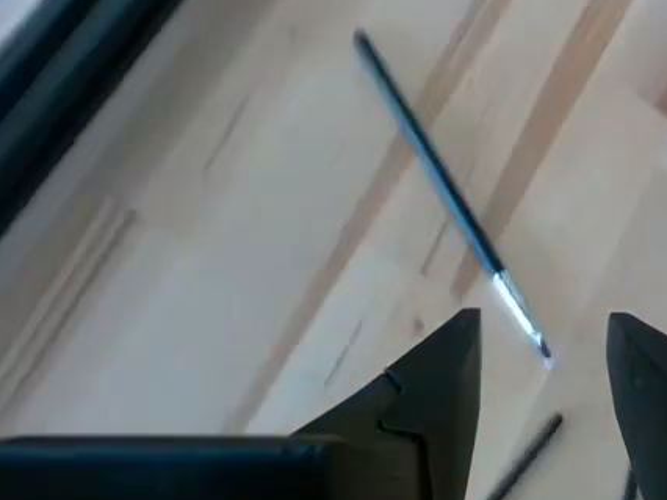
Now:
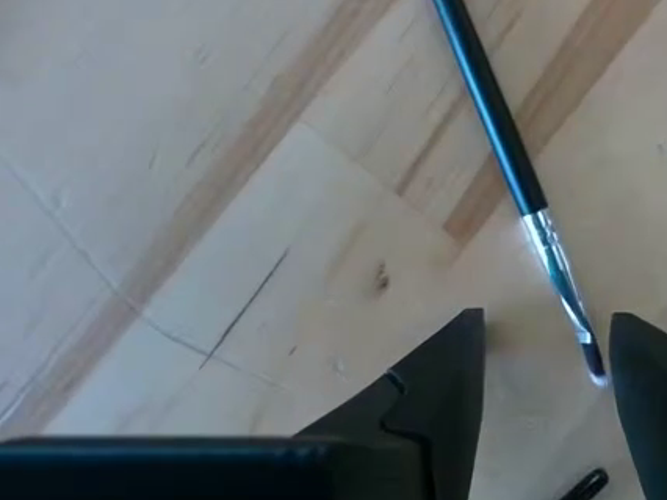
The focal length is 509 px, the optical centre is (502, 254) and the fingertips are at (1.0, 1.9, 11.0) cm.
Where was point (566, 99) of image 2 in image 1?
[507, 208]
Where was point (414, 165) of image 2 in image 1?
[428, 258]
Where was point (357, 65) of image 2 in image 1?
[389, 209]
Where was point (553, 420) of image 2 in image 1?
[525, 391]
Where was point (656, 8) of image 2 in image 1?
[549, 150]
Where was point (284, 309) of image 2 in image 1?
[366, 349]
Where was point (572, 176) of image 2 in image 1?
[515, 252]
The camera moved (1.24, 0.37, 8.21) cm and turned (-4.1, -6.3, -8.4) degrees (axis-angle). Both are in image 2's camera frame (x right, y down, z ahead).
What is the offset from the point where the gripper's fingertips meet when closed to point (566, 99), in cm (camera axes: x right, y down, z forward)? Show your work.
Match in image 1: (507, 208)
Lens distortion: small
Without the rotation = (507, 208) rotated by (4.1, 6.3, 8.4) degrees = (573, 176)
Shift in y = 176 - 99 = 77 px
Pixels from centre = 176 - 254 = -78 px
Depth = (focal length * move down - pixels from centre * move ahead) / shift = (509 * 0.37 - (-78) * 8.21) / 77 = (188.33 - (-640.38)) / 77 = 828.71 / 77 = 10.8 cm
Right of the camera = (x - centre x) * depth / focal length = (566 - 502) * 10.8 / 509 = 1.4 cm
Down from the camera = (y - centre y) * depth / focal length = (99 - 254) * 10.8 / 509 = -3.3 cm
Offset = (right, down, depth) - fingertips = (1.4, -3.3, 10.8) - (1.0, 1.9, 11.0) = (0.4, -5.2, -0.2) cm
If I closed now, would that point be between the fingertips? no
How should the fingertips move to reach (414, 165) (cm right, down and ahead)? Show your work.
Match in image 1: (428, 258)
Lens distortion: small
Without the rotation = (428, 258) rotated by (4.1, 6.3, 8.4) degrees = (487, 215)
Shift in x = 487 - 414 = 73 px
Pixels from centre = 487 - 502 = -15 px
Depth = (focal length * move right - pixels from centre * move ahead) / shift = (509 * 1.24 - (-15) * 8.21) / 73 = (631.16 - (-123.15)) / 73 = 754.31 / 73 = 10.3 cm
Right of the camera = (x - centre x) * depth / focal length = (414 - 502) * 10.3 / 509 = -1.8 cm
Down from the camera = (y - centre y) * depth / focal length = (165 - 254) * 10.3 / 509 = -1.8 cm
Offset = (right, down, depth) - fingertips = (-1.8, -1.8, 10.3) - (1.0, 1.9, 11.0) = (-2.8, -3.7, -0.7) cm
If I closed now, would that point be between the fingertips? no
